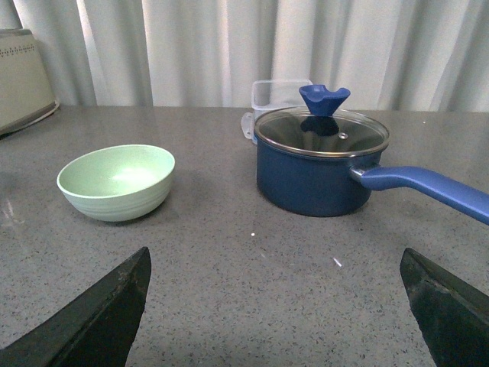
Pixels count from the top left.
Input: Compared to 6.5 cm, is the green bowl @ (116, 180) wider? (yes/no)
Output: yes
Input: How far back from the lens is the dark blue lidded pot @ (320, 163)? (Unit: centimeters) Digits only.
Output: 33.5
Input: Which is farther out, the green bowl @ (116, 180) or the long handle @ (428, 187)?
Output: green bowl
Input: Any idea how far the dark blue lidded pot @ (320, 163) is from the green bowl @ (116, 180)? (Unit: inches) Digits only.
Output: 11.0
